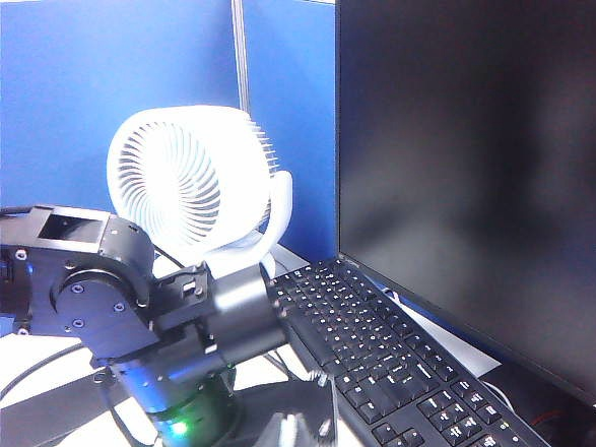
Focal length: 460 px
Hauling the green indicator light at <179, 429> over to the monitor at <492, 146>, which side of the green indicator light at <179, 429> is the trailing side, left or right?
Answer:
Left
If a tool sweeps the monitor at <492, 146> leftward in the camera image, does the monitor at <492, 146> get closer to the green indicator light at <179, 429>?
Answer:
Yes
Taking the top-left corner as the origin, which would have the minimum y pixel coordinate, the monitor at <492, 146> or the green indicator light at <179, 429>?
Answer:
The monitor
